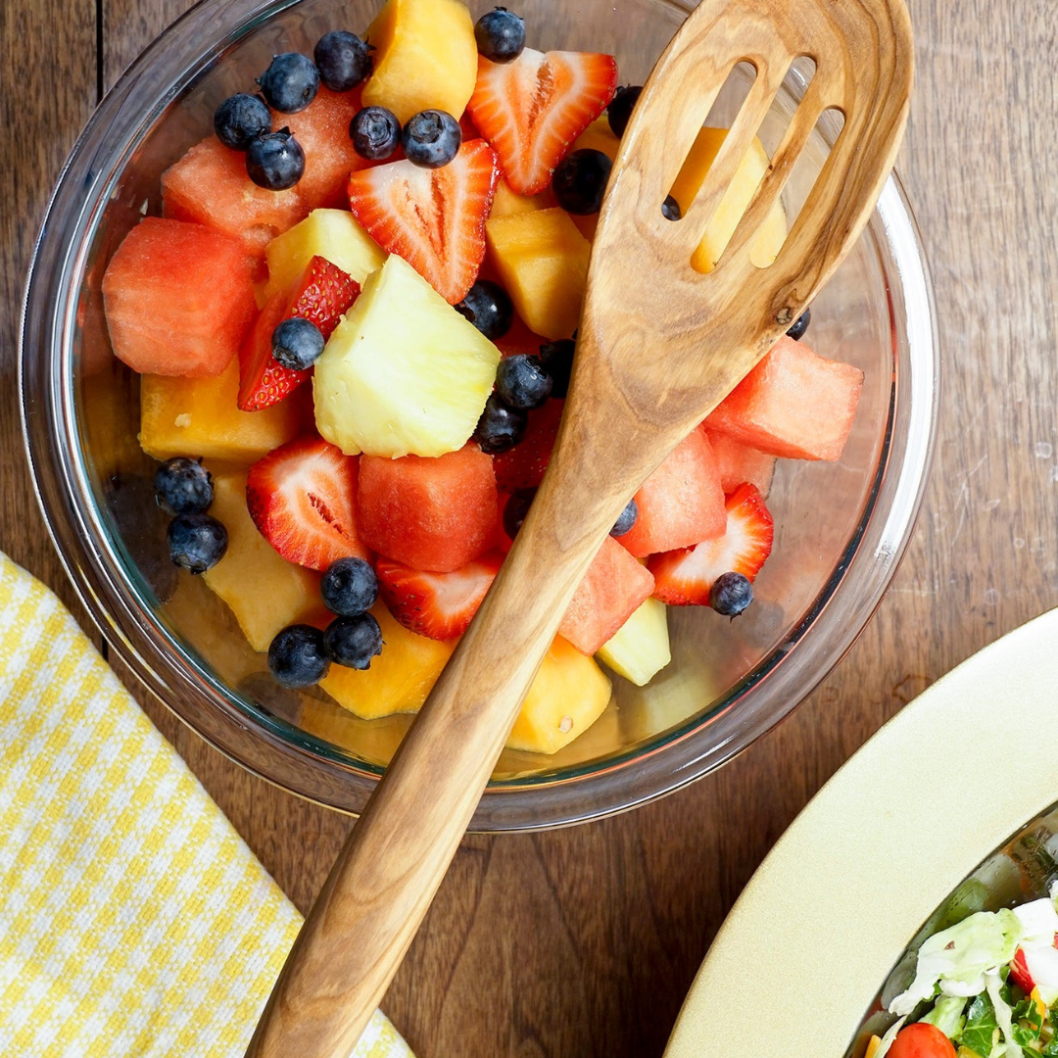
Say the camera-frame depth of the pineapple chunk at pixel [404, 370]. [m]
0.390 m

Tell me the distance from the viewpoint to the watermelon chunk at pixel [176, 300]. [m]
0.404 m

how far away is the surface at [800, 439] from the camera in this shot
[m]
0.422 m

